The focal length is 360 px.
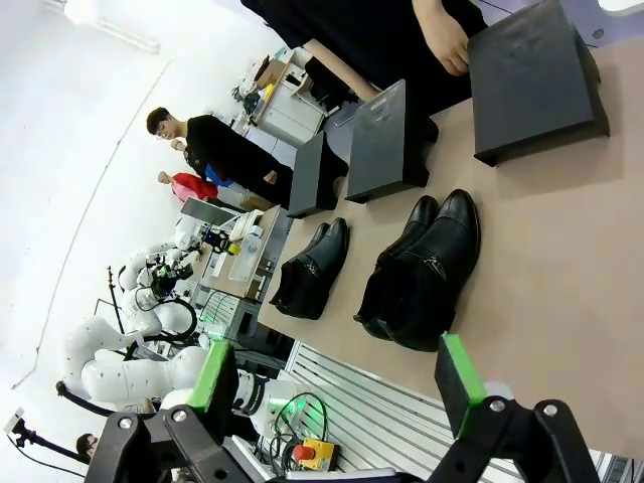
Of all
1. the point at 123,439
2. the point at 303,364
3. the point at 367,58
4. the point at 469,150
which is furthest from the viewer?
the point at 303,364

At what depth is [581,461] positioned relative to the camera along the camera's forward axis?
0.215 feet

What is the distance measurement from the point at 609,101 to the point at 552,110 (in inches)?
4.37

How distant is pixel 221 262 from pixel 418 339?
2533 millimetres

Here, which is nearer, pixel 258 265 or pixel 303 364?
pixel 303 364

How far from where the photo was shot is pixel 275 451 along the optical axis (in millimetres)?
973

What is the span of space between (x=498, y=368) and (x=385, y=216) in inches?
18.11

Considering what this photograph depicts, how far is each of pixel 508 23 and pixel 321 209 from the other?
0.760 meters

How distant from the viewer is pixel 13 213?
11.996 ft

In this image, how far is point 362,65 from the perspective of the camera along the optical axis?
2.924 feet

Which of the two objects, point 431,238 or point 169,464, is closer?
point 169,464

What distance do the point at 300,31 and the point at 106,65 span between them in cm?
553.1

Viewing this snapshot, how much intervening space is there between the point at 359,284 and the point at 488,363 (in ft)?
1.283

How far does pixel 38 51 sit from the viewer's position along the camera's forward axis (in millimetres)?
3929

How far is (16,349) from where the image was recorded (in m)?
3.396

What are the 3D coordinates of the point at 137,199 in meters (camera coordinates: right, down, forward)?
(-2.596, -0.693, 4.628)

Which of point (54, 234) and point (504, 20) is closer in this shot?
point (504, 20)

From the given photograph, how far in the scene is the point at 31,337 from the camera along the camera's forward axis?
3.556 metres

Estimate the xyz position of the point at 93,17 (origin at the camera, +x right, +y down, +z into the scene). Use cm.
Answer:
(-369.9, -372.9, 416.1)

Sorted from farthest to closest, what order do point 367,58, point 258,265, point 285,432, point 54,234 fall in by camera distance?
point 54,234 > point 258,265 > point 285,432 > point 367,58

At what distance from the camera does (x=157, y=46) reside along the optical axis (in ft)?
16.137

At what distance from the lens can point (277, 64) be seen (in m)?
4.223

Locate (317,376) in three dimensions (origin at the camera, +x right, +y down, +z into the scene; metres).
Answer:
(-0.016, 0.373, 1.023)
